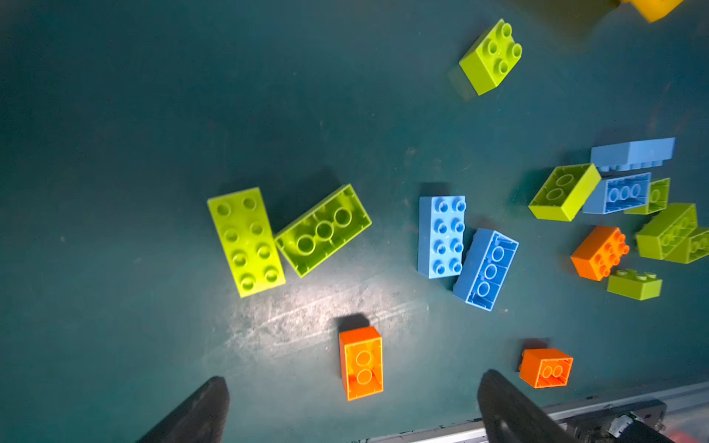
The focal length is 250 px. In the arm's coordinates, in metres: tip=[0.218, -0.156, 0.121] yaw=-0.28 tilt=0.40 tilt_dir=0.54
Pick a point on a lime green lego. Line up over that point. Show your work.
Lime green lego: at (237, 209)
Where the gripper would land: (309, 280)
Offset right in the picture ≈ -0.047 m
Offset up in the picture ≈ 0.055 m
Picture right, in the arm's axes = (cos(yaw), sin(yaw)) = (cos(-0.28), sin(-0.28)) = (0.961, -0.276)
Picture up, in the arm's axes = (-sin(yaw), cos(yaw)) = (0.276, 0.961)
Move = offset right · picture right + offset up · picture up = -0.047 · (0.961, -0.276) + 0.055 · (0.276, 0.961) = (-0.030, 0.066) m
Goal = tip + move = (0.218, -0.156) + (-0.030, 0.066) = (0.188, -0.090) m
Length of the move = √((-0.030)² + 0.066²) = 0.072 m
Lined up before the move (within 0.02 m)? 0.072 ≥ 0.02, so no
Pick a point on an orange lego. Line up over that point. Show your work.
Orange lego: at (602, 250)
Where the gripper would land: (309, 280)
Offset right in the picture ≈ 0.308 m
Offset up in the picture ≈ 0.007 m
Picture right, in the arm's axes = (cos(yaw), sin(yaw)) = (cos(-0.28), sin(-0.28)) = (0.961, -0.276)
Picture up, in the arm's axes = (-sin(yaw), cos(yaw)) = (0.276, 0.961)
Move = offset right · picture right + offset up · picture up = 0.308 · (0.961, -0.276) + 0.007 · (0.276, 0.961) = (0.298, -0.078) m
Goal = tip + move = (0.218, -0.156) + (0.298, -0.078) = (0.516, -0.234) m
Length of the move = √(0.298² + (-0.078)²) = 0.308 m
Lined up before the move (within 0.02 m)? 0.308 ≥ 0.02, so no
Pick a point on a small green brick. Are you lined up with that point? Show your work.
Small green brick: at (631, 285)
Where the gripper would land: (309, 280)
Offset right in the picture ≈ 0.363 m
Offset up in the picture ≈ -0.034 m
Picture right, in the arm's axes = (cos(yaw), sin(yaw)) = (cos(-0.28), sin(-0.28)) = (0.961, -0.276)
Picture up, in the arm's axes = (-sin(yaw), cos(yaw)) = (0.276, 0.961)
Move = offset right · picture right + offset up · picture up = 0.363 · (0.961, -0.276) + (-0.034) · (0.276, 0.961) = (0.339, -0.133) m
Goal = tip + move = (0.218, -0.156) + (0.339, -0.133) = (0.557, -0.289) m
Length of the move = √(0.339² + (-0.133)²) = 0.364 m
Lined up (within 0.02 m)? 0.364 ≥ 0.02, so no
